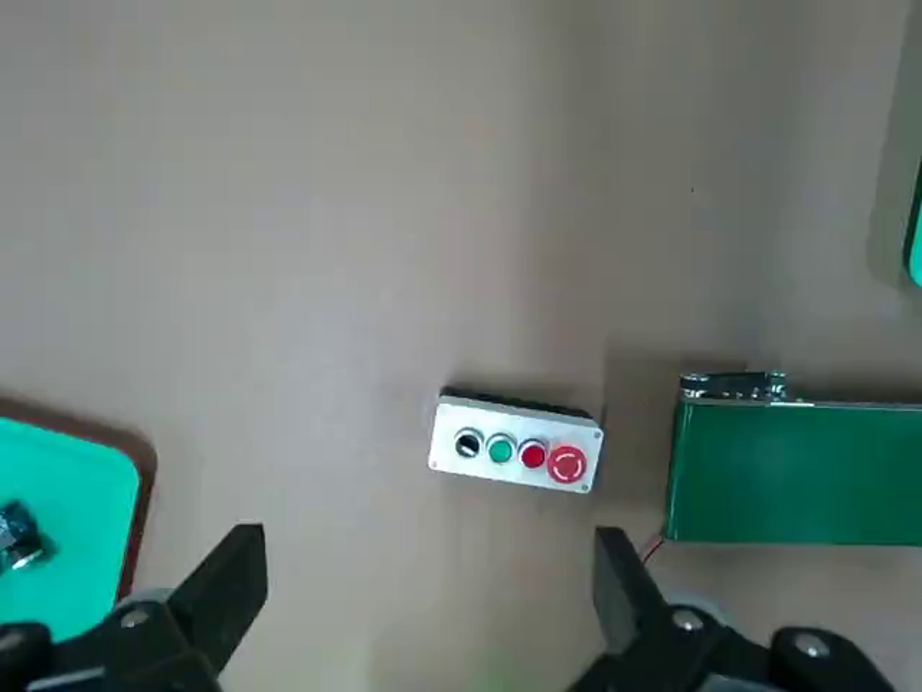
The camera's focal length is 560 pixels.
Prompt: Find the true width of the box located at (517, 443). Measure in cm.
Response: Something like 8 centimeters.

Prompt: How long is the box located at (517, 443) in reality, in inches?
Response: About 7 inches.

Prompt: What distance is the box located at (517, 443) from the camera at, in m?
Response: I'd say 0.56 meters.

